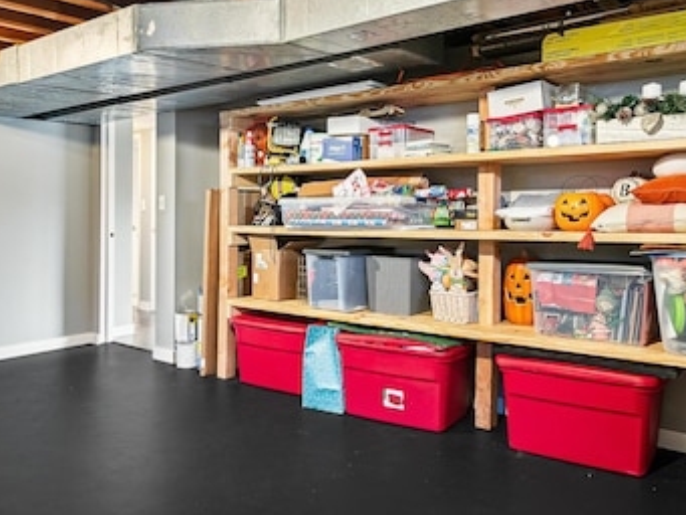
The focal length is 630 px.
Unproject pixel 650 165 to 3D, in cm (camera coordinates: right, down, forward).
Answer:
(149, -45, 297)

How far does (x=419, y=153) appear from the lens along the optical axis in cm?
347

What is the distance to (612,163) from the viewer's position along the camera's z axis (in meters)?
3.10

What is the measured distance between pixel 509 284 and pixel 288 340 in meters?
1.49

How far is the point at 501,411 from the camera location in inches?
140

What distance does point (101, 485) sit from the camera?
2841 mm

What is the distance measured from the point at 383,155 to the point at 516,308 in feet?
3.73

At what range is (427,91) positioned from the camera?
11.2 ft

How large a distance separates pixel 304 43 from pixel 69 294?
12.8 feet

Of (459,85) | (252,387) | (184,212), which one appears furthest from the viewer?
(184,212)

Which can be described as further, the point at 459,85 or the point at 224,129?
the point at 224,129

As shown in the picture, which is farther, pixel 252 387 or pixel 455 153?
pixel 252 387

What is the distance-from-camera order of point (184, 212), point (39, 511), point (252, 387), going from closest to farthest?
point (39, 511) → point (252, 387) → point (184, 212)

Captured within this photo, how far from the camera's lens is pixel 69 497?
107 inches

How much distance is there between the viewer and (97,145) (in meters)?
5.86

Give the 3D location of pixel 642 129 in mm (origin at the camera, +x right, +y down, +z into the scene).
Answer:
(1311, -561, 2668)

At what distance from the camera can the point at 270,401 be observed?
3.97 m

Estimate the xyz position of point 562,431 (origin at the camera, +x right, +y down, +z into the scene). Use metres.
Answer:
(1.02, 0.80, 2.96)

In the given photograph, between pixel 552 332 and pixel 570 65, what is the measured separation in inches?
49.6

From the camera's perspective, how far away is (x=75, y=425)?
3.64 metres

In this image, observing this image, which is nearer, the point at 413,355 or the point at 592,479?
the point at 592,479

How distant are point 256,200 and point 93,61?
149cm

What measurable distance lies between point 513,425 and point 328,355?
3.80 feet
